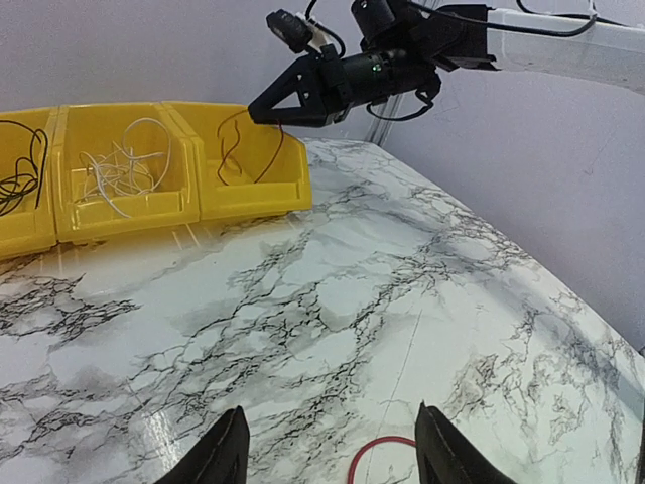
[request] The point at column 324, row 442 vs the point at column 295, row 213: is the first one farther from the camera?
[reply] No.
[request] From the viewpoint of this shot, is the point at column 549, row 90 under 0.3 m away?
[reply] No.
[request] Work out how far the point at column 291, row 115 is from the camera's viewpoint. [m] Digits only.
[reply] 0.320
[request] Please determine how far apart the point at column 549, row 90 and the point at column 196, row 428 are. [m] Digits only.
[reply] 0.678
